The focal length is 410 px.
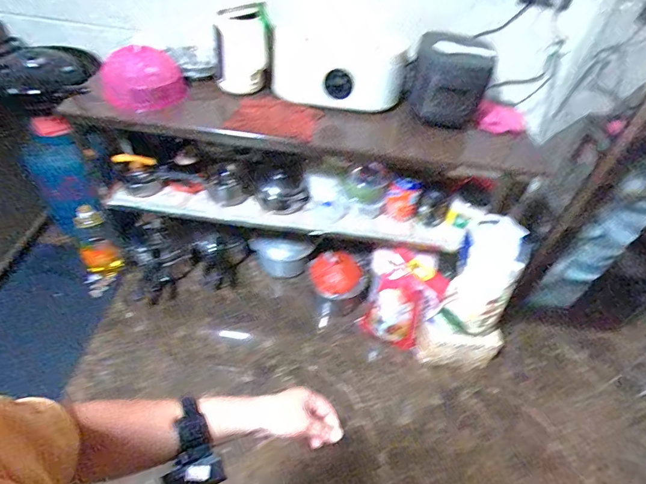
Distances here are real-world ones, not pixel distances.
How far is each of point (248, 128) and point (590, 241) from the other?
141.6 centimetres

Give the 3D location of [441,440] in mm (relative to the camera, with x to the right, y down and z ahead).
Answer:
(426, 713, 1464)

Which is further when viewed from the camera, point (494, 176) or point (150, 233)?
point (150, 233)

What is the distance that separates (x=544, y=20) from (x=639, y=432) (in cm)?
156.1

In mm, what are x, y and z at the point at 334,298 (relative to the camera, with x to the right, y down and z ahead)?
(45, 227, 1651)

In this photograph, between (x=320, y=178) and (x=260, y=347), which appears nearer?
(x=320, y=178)

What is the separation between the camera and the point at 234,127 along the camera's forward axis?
129.9 cm

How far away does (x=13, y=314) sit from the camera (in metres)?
1.669

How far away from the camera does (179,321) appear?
5.604ft

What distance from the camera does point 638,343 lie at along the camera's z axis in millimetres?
1846

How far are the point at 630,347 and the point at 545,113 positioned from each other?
1149 millimetres

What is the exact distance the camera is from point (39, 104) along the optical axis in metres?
1.330

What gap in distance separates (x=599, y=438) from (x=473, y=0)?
166.4 cm

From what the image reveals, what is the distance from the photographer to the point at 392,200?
5.066 ft

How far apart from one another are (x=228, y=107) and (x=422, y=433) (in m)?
1.367

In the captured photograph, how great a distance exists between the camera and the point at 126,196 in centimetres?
152.7

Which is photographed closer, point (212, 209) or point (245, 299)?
point (212, 209)

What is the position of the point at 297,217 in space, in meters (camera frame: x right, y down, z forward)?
(-0.098, -0.094, 1.569)

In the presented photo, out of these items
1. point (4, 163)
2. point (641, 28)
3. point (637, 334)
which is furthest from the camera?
point (637, 334)

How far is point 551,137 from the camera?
5.432 feet

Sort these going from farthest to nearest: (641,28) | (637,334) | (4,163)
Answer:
1. (637,334)
2. (4,163)
3. (641,28)

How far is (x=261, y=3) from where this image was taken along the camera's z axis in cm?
119.2

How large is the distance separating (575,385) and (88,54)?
2320 mm
